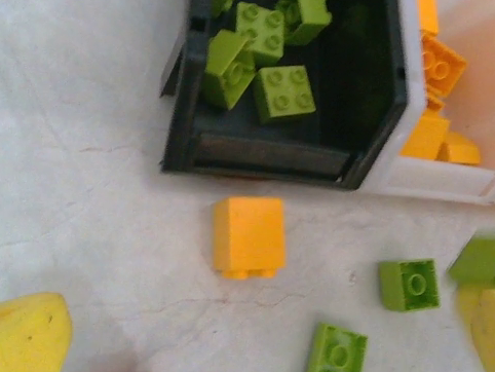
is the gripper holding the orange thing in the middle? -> no, it isn't holding it
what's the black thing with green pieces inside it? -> it's an open bin.
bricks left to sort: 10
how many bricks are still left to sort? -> there are 10 bricks left to sort.
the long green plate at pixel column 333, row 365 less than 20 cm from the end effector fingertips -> yes
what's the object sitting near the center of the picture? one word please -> brick
